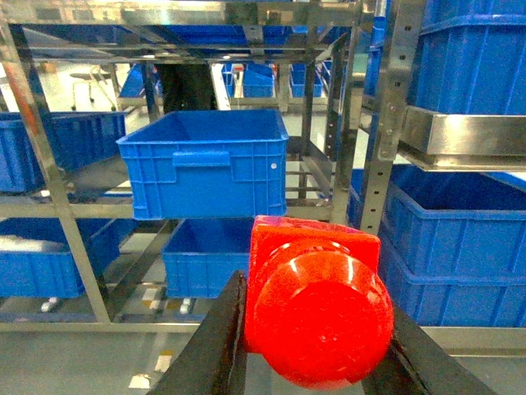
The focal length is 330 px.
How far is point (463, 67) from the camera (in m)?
0.559
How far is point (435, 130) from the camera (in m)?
0.602
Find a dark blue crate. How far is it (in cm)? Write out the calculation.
Location: (198, 164)
Opposite edges: (127, 166), (284, 162)
Span in the image = sqrt((284 - 127)^2 + (166 - 162)^2) = 157 px
Real span: about 30.5 cm
Distance = focal length * real span / span in the image = 330 * 30.5 / 157 = 64.1 cm
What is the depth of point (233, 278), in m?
0.084
